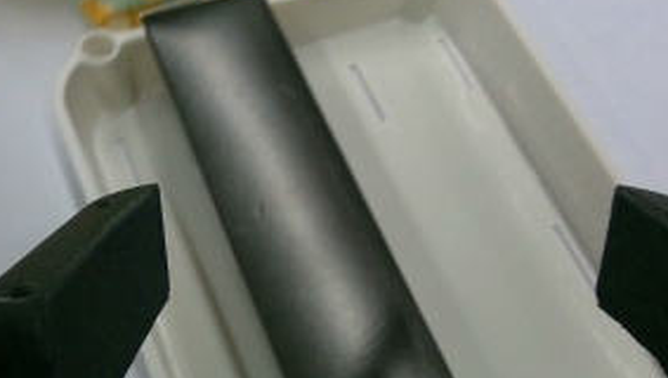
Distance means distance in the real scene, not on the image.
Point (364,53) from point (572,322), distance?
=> 163 millimetres
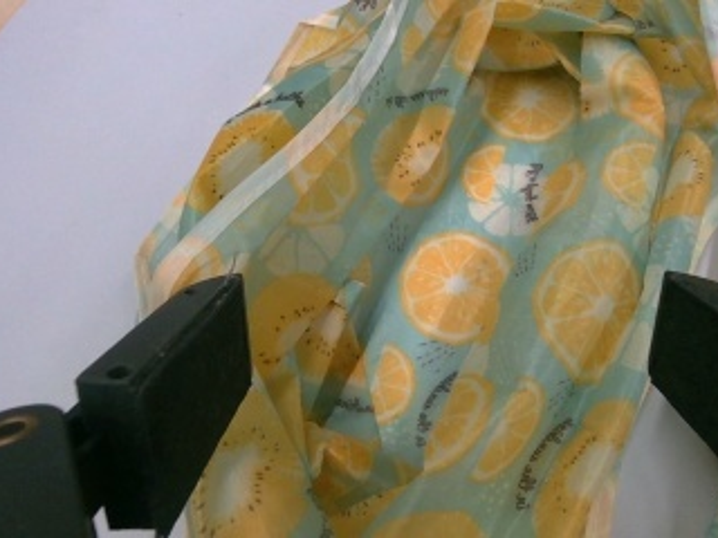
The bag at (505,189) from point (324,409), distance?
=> 133 millimetres
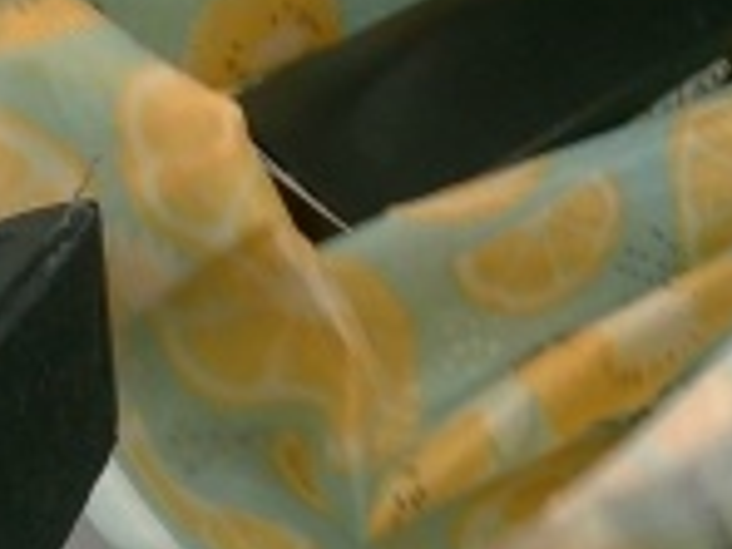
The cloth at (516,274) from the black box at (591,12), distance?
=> 72 millimetres
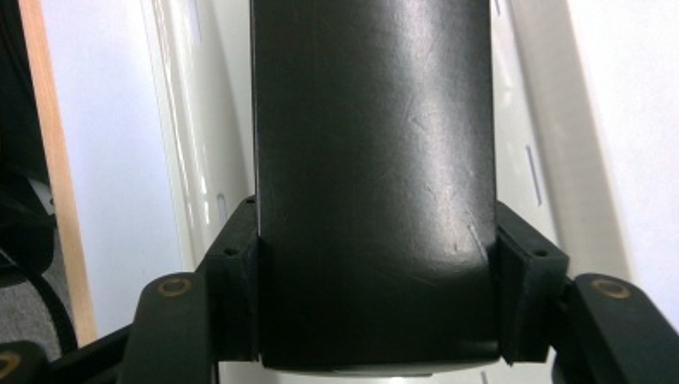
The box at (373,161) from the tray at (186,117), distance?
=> 145 millimetres
